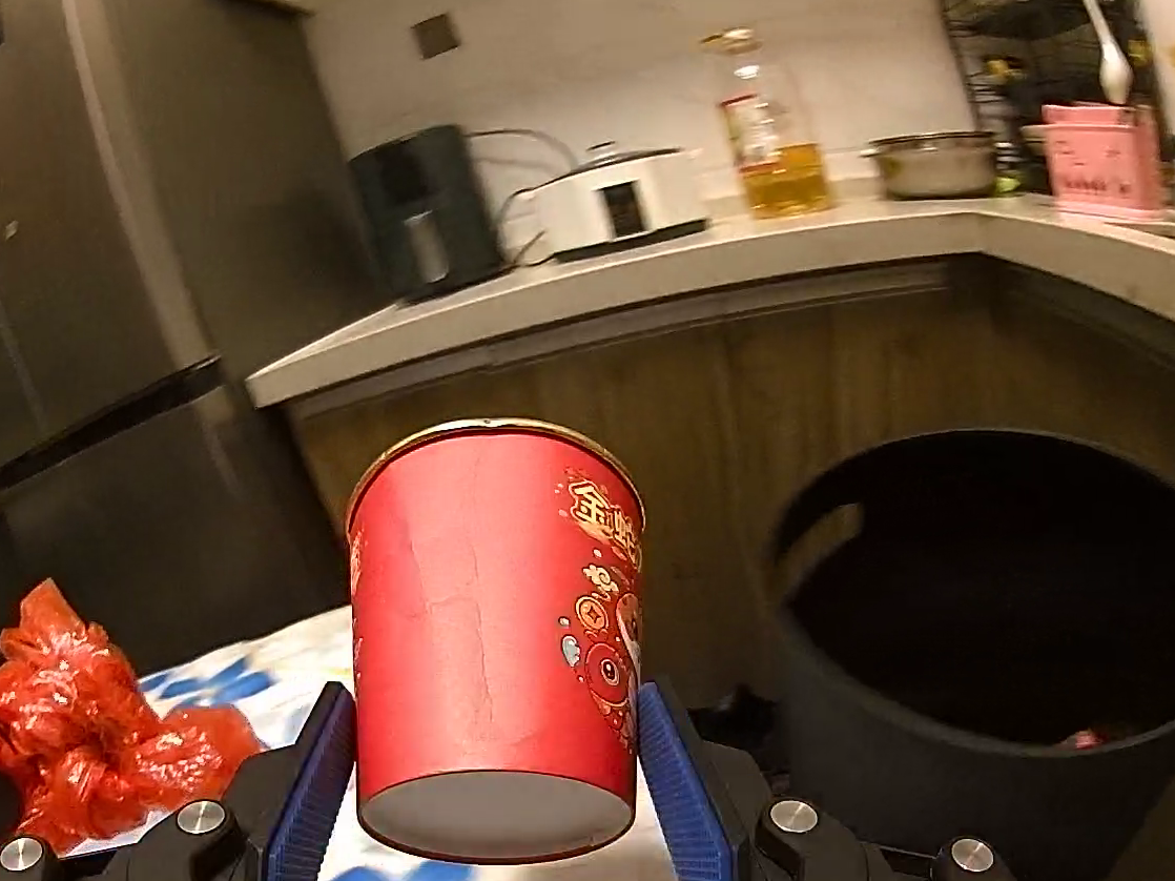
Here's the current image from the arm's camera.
Looking at the red paper cup, how wide is it?
A) 0.057 metres
B) 0.028 metres
C) 0.007 metres
D) 0.013 metres
A
Give me the range from the camera to the red paper cup.
A) 0.057 metres
B) 0.109 metres
C) 0.030 metres
B
What's the range from the camera to the dark trash bin?
A) 0.497 metres
B) 0.154 metres
C) 0.277 metres
C
